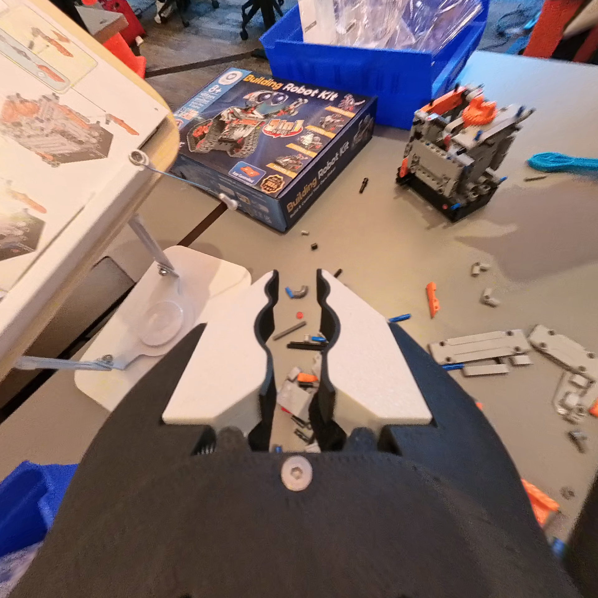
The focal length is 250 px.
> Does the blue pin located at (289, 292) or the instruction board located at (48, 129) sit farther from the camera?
the blue pin
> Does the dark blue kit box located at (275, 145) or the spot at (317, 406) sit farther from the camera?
the dark blue kit box located at (275, 145)
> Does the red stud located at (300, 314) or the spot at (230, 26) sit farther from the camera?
the spot at (230, 26)
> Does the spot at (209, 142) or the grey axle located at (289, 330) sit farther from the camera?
the spot at (209, 142)
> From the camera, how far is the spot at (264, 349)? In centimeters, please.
8.3 cm
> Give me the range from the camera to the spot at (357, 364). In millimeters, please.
77 mm
